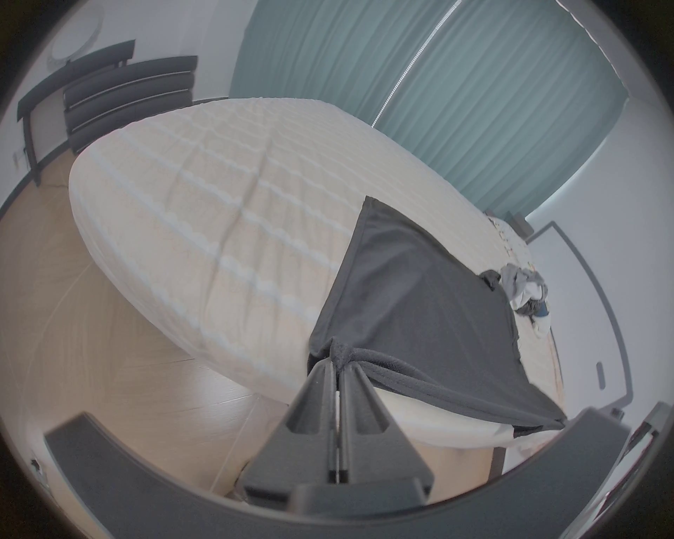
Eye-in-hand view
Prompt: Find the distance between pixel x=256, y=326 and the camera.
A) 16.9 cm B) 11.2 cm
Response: A

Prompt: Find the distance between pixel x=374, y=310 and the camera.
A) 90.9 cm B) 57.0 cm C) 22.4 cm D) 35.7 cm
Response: C

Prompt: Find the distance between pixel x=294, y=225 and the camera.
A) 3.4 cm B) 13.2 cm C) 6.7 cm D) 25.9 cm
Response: D

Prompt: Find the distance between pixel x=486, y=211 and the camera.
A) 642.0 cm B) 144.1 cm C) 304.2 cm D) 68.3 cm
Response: B

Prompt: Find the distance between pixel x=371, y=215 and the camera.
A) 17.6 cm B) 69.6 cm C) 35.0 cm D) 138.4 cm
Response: C

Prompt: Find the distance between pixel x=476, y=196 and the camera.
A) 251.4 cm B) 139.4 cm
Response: B

